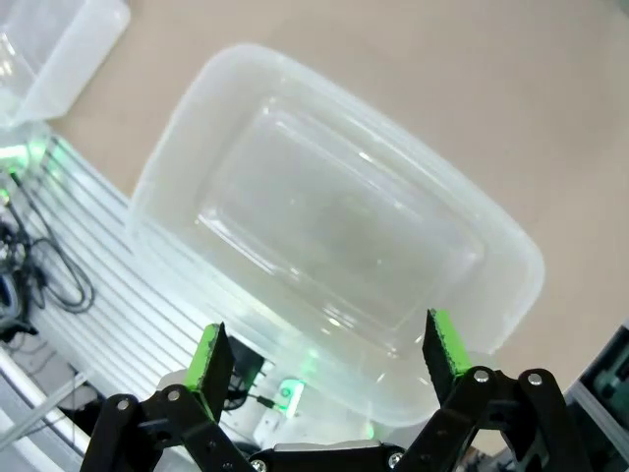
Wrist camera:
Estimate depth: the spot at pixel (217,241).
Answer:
38.0 centimeters, roughly.
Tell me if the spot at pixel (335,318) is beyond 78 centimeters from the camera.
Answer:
no
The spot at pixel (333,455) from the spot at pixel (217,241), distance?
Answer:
Best guess: 32.9 centimeters.
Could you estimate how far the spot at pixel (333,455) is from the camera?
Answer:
It's 7.4 centimeters away.
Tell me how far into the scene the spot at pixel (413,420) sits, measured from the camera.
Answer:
Roughly 29.3 centimeters.
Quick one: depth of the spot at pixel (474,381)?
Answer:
Around 9.4 centimeters.
